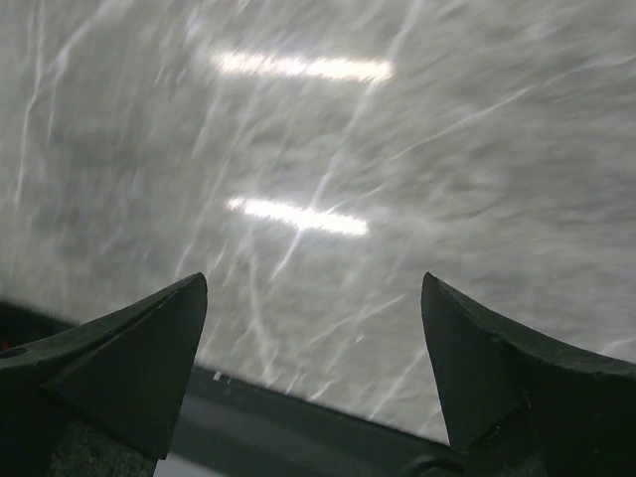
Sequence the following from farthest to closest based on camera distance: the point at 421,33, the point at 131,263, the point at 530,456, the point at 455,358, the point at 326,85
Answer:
the point at 131,263, the point at 326,85, the point at 421,33, the point at 455,358, the point at 530,456

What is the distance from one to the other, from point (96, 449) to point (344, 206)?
22.3cm

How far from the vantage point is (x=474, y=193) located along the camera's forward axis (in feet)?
0.830

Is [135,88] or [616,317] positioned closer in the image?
[616,317]

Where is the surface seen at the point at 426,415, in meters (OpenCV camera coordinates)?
(0.079, 0.141, 0.304)

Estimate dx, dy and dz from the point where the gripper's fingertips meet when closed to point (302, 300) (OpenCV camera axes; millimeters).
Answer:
(-14, 33, 166)

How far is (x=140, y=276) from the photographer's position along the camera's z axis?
0.367m

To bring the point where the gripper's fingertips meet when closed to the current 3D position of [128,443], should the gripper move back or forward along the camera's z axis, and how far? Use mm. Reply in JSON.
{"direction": "back", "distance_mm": 57}

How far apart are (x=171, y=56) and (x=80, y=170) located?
14.6 centimetres

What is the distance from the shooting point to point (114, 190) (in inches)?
13.83

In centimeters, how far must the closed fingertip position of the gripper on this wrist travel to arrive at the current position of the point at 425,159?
14.7

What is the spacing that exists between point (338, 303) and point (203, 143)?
16.6 cm

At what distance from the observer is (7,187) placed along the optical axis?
398 millimetres

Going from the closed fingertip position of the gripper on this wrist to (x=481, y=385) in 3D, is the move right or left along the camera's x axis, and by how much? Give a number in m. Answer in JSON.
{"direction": "right", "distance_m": 0.042}

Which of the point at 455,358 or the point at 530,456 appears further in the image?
the point at 455,358

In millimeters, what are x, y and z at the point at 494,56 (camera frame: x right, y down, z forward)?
(100, -108, 231)

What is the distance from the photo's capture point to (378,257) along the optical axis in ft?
0.936

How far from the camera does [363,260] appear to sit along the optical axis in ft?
0.950

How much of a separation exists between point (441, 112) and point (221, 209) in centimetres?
18.4

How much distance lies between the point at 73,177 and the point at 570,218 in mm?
412

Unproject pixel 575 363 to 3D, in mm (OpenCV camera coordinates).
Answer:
(45, 23, 69)

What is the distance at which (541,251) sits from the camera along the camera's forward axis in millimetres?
249

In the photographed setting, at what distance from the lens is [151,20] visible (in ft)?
0.979

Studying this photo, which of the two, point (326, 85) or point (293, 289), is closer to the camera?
point (326, 85)

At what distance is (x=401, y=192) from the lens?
0.268 meters

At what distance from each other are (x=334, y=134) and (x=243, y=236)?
0.364 feet

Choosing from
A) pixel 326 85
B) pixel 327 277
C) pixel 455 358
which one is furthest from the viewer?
pixel 327 277
